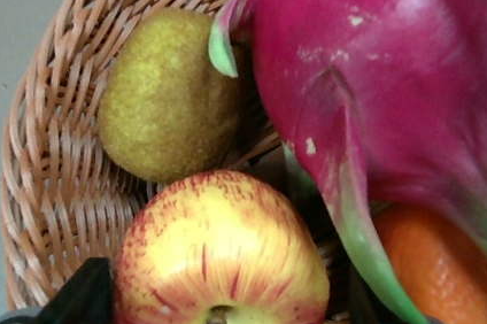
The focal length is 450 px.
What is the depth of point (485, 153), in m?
0.11
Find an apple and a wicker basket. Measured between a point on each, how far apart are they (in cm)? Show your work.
Apple: at (223, 283), depth ≈ 12.5 cm
Wicker basket: at (69, 203), depth ≈ 16.1 cm
Difference in the image plane ≈ 6.1 cm
Depth difference = 16.1 - 12.5 = 3.6 cm
Distance = sqrt(difference in the image plane^2 + depth difference^2) = sqrt(6.1^2 + 3.6^2) = 7.1 cm
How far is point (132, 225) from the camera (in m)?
0.14
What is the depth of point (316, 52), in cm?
12.2
